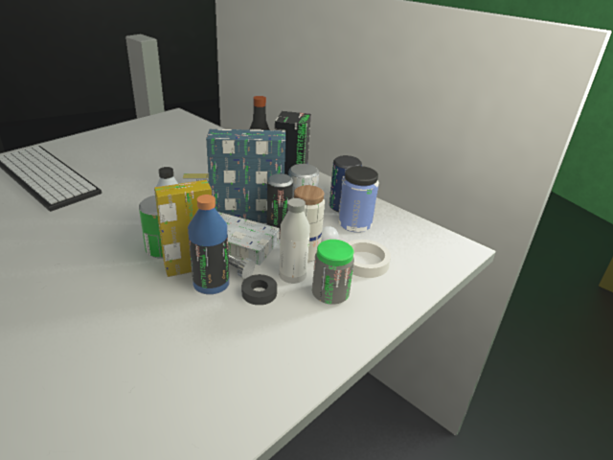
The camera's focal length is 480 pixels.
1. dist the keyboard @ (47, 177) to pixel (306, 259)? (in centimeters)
73.3 cm.
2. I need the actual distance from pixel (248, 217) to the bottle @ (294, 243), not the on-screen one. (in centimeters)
24.4 cm.
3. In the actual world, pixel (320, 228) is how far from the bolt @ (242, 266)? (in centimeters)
16.9 cm.
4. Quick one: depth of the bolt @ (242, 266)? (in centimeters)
90.2 cm.
